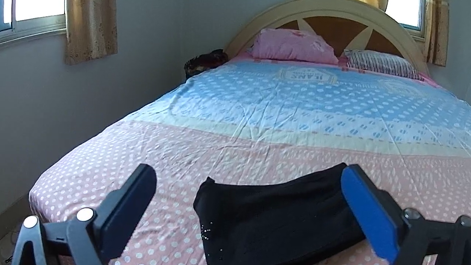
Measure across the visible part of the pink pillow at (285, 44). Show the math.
True size ≈ 57.2 cm
Opposite edges: (254, 42), (333, 48)
Apparent size = √((333 − 254)² + (48 − 42)²) = 79 px
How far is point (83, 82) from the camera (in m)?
1.095
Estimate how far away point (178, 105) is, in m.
0.751
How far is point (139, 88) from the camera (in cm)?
160.6
